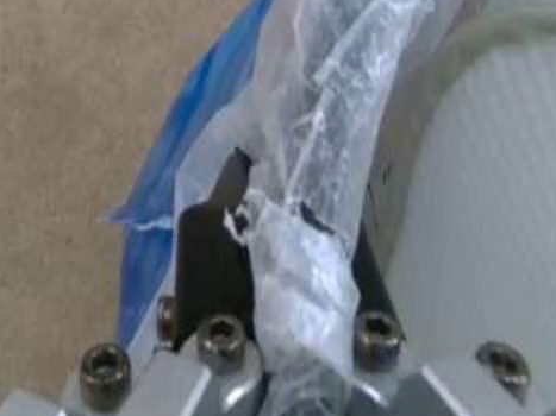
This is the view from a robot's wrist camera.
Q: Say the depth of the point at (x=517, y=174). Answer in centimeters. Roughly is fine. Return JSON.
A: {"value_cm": 16}
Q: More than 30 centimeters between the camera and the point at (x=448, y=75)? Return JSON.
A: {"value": false}
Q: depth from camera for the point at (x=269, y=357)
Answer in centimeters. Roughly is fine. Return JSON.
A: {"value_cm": 10}
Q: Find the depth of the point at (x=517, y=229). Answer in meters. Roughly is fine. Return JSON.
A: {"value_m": 0.16}
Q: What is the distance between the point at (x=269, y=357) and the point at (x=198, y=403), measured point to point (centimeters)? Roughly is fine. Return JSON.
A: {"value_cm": 2}
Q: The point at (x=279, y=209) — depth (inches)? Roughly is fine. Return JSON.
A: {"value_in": 4}
